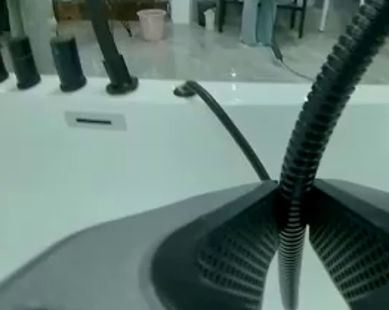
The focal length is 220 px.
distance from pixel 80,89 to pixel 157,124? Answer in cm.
15.1 centimeters
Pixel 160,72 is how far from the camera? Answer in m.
1.623 meters
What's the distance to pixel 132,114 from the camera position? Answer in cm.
36.9 centimeters
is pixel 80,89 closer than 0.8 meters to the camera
yes
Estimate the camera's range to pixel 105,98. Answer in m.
0.373 meters
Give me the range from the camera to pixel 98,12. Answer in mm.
306 millimeters
